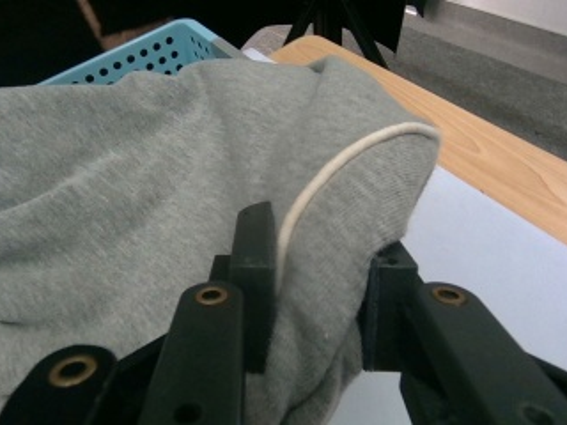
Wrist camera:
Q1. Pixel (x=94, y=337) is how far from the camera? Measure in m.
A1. 0.144 meters

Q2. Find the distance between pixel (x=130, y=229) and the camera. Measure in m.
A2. 0.166 meters

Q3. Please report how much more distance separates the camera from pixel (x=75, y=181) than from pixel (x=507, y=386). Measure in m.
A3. 0.113 meters

